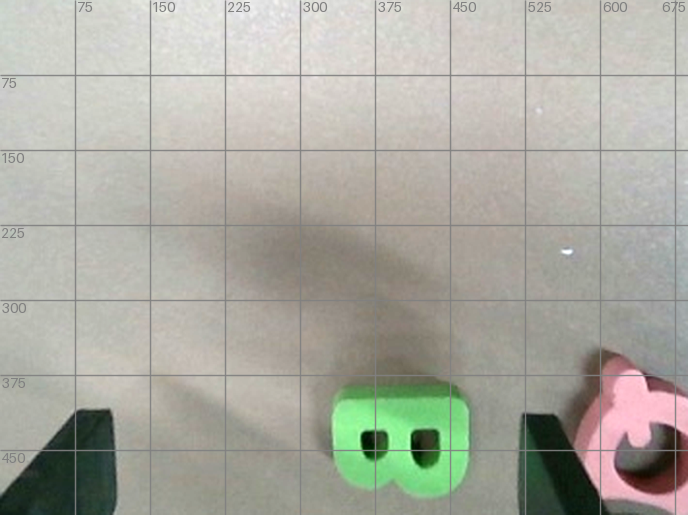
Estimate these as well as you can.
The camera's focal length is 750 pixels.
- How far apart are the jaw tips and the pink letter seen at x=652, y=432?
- 8.0 cm
